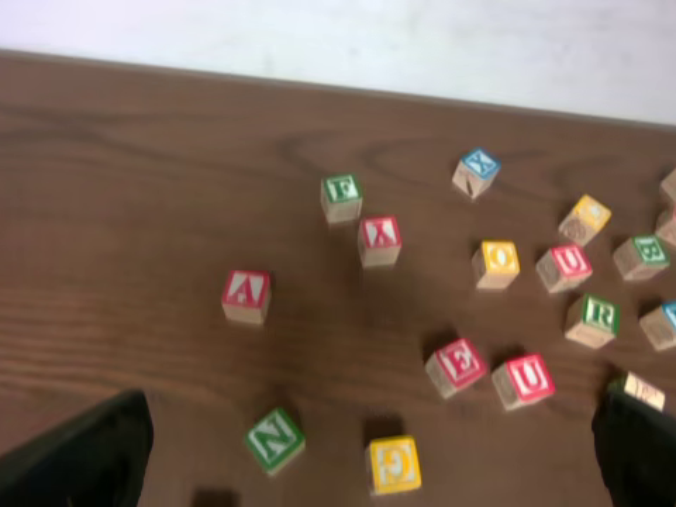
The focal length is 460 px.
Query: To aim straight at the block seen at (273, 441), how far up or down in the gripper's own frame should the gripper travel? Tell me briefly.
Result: Roughly 6.4 inches down.
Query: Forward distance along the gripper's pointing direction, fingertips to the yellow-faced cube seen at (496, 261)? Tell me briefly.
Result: Approx. 10.7 inches.
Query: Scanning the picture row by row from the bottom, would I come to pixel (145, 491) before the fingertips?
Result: Yes.
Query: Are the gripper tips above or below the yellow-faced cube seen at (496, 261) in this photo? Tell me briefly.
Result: The gripper tips appear below the yellow-faced cube seen at (496, 261) in the photo.
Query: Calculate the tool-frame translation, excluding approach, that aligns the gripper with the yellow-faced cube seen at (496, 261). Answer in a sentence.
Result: Go 4.2 inches to the right and 4.0 inches down.
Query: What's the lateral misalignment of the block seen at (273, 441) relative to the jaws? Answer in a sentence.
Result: My estimate is 2.4 inches to the left.
